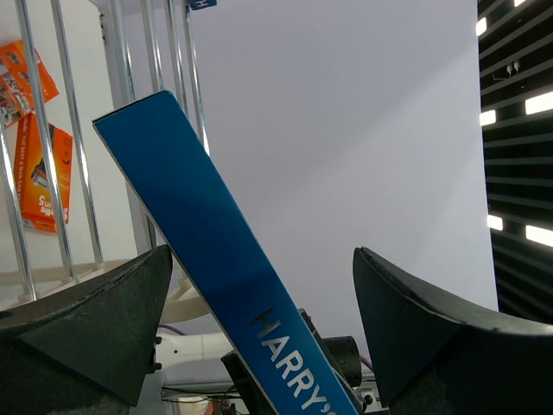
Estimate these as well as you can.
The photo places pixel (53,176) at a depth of 0.378 m.
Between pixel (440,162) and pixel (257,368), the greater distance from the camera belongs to pixel (440,162).
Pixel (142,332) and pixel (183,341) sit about 0.582 m from each other.
